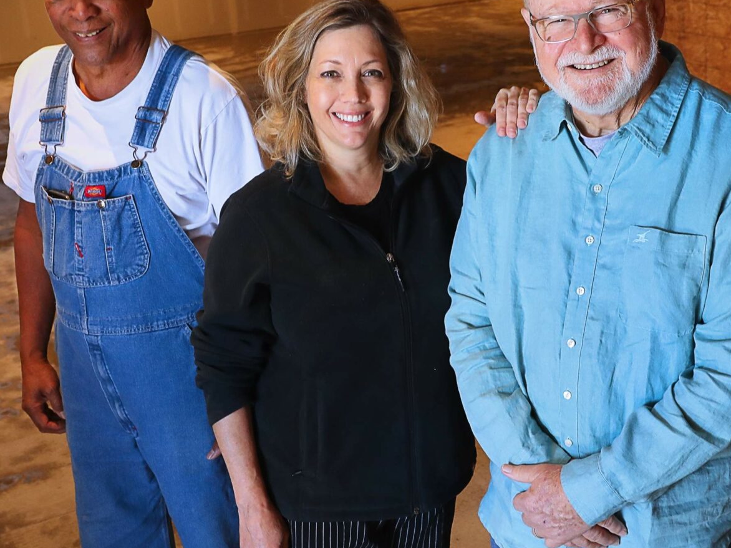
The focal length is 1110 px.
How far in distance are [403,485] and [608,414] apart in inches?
19.0

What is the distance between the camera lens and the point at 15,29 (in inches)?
507

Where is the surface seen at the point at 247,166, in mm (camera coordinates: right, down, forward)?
(-232, -214, 2248)

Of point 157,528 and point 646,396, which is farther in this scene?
point 157,528

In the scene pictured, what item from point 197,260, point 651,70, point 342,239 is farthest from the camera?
point 197,260

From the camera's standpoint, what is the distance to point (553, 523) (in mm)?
1680

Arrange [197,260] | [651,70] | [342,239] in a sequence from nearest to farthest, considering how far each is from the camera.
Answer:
[651,70] < [342,239] < [197,260]

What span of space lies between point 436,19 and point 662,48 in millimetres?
12106

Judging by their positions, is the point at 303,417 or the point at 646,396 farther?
the point at 303,417

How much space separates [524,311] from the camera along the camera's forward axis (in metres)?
1.71

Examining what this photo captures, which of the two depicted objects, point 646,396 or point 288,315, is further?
point 288,315

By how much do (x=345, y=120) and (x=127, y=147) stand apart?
57 centimetres

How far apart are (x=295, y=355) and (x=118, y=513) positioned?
2.56 ft

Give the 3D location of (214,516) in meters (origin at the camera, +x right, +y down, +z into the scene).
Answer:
(-0.31, 0.51, 2.40)

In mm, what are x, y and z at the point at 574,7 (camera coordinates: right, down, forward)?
(303, -388, 1590)

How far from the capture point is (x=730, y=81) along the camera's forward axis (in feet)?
22.6

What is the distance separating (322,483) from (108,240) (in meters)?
0.67

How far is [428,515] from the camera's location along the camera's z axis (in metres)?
2.08

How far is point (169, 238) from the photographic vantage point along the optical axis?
2.26m

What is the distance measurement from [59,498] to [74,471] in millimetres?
1457

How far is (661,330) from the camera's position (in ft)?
5.26

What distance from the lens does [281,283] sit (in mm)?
1929

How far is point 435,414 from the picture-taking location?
199 cm
